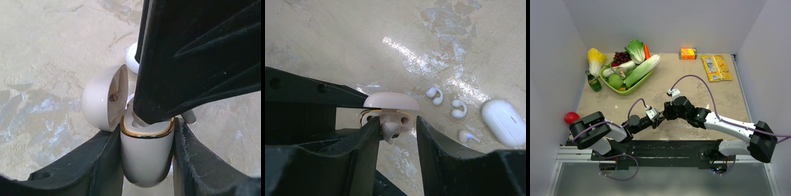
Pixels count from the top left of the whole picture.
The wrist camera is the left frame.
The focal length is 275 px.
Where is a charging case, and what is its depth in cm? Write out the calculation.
Pixel: (146, 156)
Opposite edges: (99, 73), (167, 173)
Size in pixels = √((167 − 99)² + (173 − 73)²) = 121 px
Real size ≈ 5.0 cm
Depth = focal length × real size / size in pixels = 275 × 5.0 / 121 = 11.4 cm
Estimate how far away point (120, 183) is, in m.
0.123
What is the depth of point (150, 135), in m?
0.106
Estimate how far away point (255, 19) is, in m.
0.079
